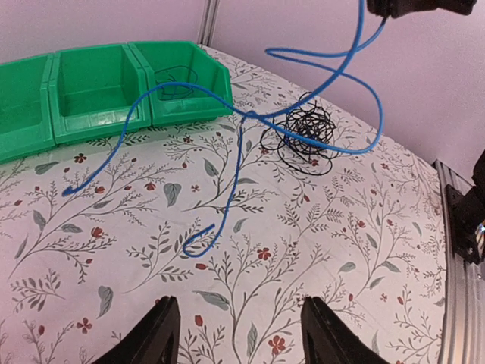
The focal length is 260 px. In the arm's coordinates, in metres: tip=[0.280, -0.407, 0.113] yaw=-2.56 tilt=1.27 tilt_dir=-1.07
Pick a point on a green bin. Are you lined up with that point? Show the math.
Green bin: pixel (26, 128)
Where the gripper would land, going straight down: (206, 348)
Offset right in the picture ≈ -0.232 m
Offset up in the picture ≈ 0.164 m
Picture right, in the arm's axes = (cos(yaw), sin(yaw)) = (cos(-2.56), sin(-2.56)) = (-0.836, -0.549)
Picture up, in the arm's axes = (-sin(yaw), cos(yaw)) = (0.549, -0.836)
Move = offset right × picture right + offset up × picture up = -0.232 × (-0.836, -0.549) + 0.164 × (0.549, -0.836) = (0.284, -0.010) m
Target = tip + move = (0.280, -0.407) + (0.284, -0.010) = (0.564, -0.417) m
Length of the move = √(0.284² + (-0.010)²) = 0.284 m
Lined up (within 0.02 m)? 0.284 ≥ 0.02, so no
